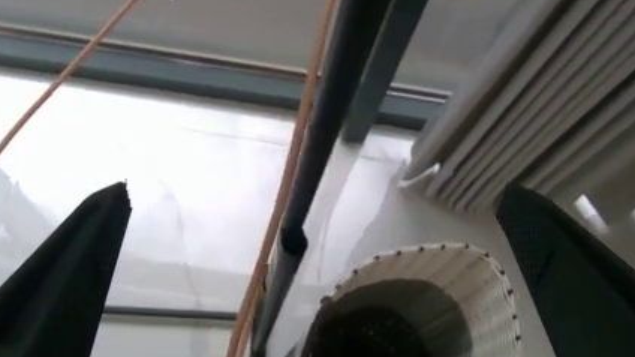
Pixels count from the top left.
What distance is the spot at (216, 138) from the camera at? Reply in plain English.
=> Around 4 feet.
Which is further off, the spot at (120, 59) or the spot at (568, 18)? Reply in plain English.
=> The spot at (120, 59), by depth.
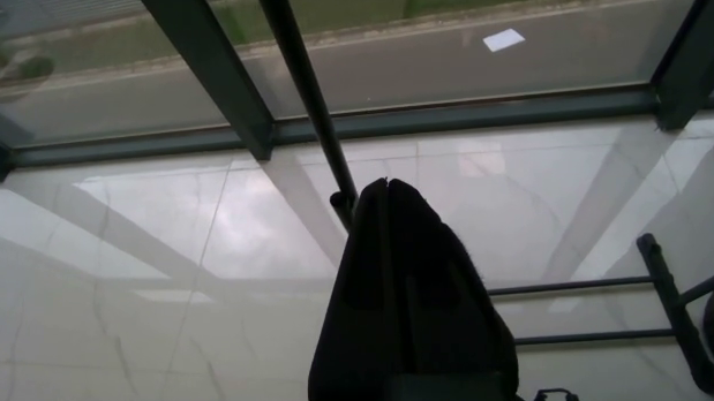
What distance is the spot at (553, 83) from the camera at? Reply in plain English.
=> Around 4 feet.
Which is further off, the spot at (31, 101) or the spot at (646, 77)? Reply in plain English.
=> The spot at (31, 101), by depth.
